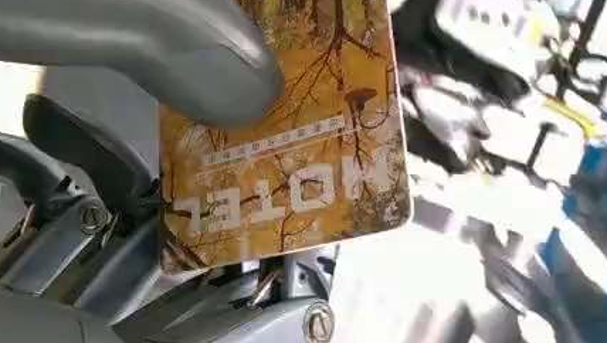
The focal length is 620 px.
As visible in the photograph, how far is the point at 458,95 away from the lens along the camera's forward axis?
81.59 inches

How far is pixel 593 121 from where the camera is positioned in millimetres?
2011

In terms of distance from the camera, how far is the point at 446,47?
2.066 m

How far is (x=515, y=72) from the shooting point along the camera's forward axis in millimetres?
2032

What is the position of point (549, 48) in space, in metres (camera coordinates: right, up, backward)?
(0.786, 0.393, -2.015)

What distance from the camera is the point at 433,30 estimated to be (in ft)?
6.754

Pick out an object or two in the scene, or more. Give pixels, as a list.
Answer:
- hotel card (292,71)

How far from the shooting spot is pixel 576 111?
2022 mm

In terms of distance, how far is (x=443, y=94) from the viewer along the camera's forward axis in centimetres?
208.4

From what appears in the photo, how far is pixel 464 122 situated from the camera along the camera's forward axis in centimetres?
205.6
